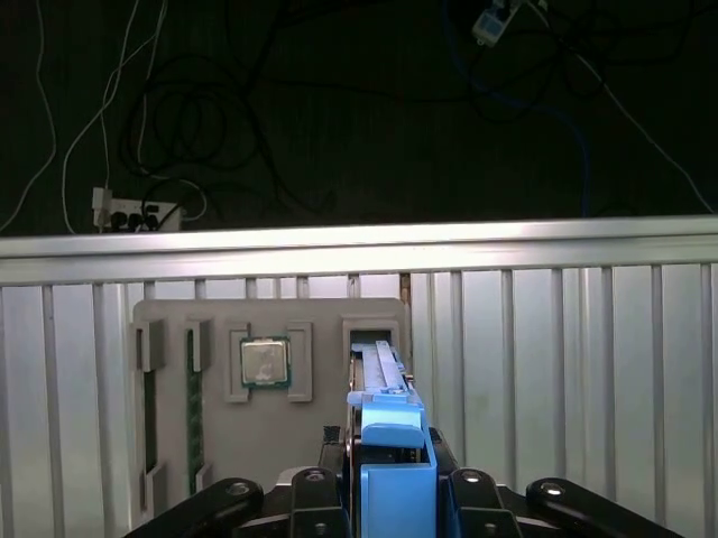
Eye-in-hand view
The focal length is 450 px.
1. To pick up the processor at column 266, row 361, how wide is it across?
Just about 3.6 centimeters.
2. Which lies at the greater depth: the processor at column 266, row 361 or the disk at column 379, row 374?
The farther one is the processor.
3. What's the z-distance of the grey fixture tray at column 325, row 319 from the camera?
Looks like 33.7 centimeters.
